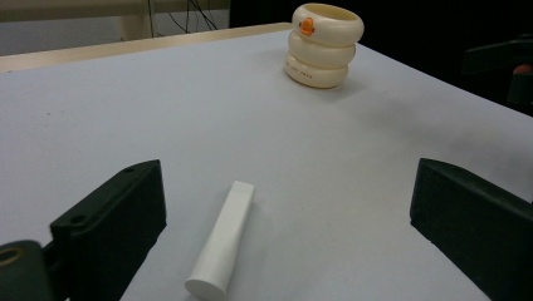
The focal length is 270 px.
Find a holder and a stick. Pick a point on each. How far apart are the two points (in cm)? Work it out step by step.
Holder: pixel (326, 47), depth: about 37.5 cm
Stick: pixel (223, 240), depth: about 19.1 cm
Gap across the image: about 23.5 cm
Depth gap = 37.5 - 19.1 = 18.4 cm
Distance = sqrt(gap across the image^2 + depth gap^2) = sqrt(23.5^2 + 18.4^2) = 29.8 cm
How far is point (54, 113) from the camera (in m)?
0.295
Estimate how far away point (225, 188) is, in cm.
25.3
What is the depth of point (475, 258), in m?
0.066
